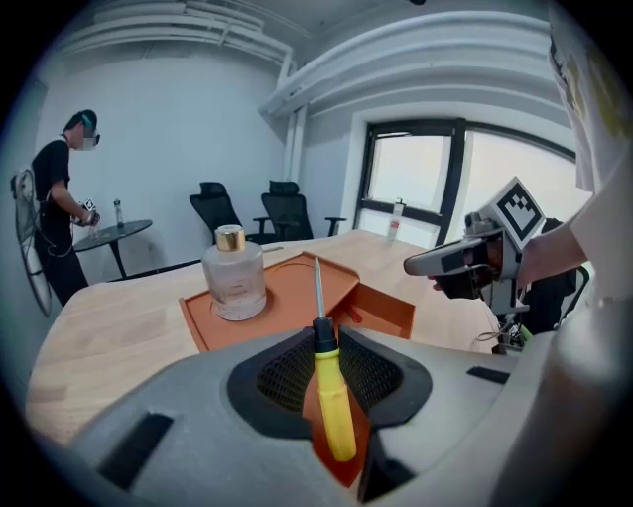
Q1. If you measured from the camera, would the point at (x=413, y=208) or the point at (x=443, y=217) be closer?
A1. The point at (x=443, y=217)

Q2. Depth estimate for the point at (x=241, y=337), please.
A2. 13.2 cm

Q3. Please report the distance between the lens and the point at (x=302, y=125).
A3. 141.4 cm

